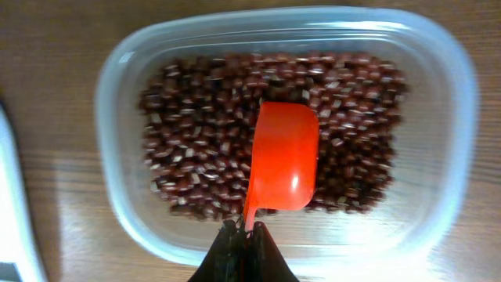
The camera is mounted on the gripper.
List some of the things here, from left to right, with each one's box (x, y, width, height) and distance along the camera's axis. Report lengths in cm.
dark red bean: [161, 180, 17, 12]; 14.1 cm
dark red bean: [170, 204, 23, 12]; 14.5 cm
dark red bean: [176, 179, 14, 12]; 14.1 cm
dark red bean: [189, 187, 15, 12]; 14.3 cm
dark red bean: [218, 186, 11, 14]; 14.4 cm
dark red bean: [229, 191, 14, 9]; 14.4 cm
dark red bean: [230, 201, 12, 14]; 14.5 cm

